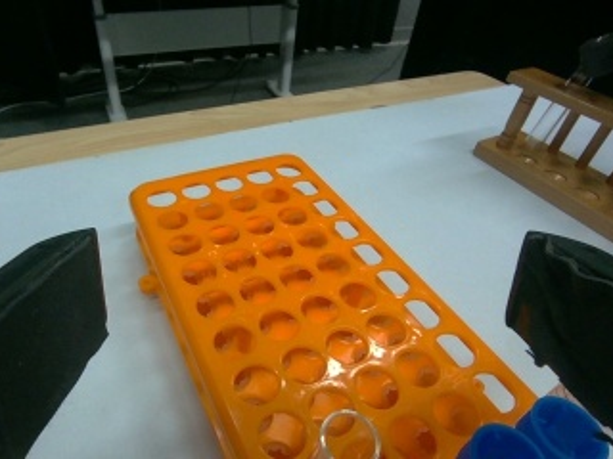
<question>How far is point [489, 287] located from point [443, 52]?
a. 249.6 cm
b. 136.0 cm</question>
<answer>b</answer>
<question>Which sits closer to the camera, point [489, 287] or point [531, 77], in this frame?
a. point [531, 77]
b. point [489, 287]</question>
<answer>b</answer>
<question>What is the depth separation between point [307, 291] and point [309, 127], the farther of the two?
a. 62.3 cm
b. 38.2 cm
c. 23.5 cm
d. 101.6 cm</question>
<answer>c</answer>
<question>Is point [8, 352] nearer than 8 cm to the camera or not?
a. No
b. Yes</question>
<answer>b</answer>
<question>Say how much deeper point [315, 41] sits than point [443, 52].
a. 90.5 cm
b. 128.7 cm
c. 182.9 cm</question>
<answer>a</answer>
